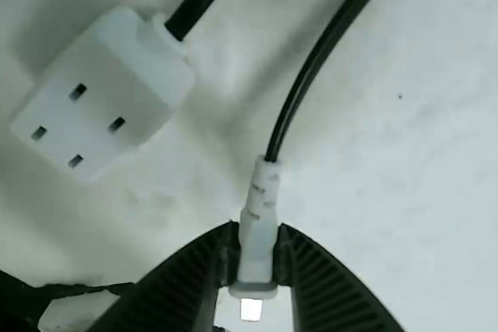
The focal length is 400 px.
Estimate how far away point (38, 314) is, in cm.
23.8
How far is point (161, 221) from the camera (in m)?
0.160
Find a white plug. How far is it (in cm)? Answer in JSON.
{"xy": [261, 196], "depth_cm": 11.6}
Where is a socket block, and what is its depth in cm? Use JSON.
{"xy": [103, 88], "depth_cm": 10.2}
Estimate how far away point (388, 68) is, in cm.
10.2
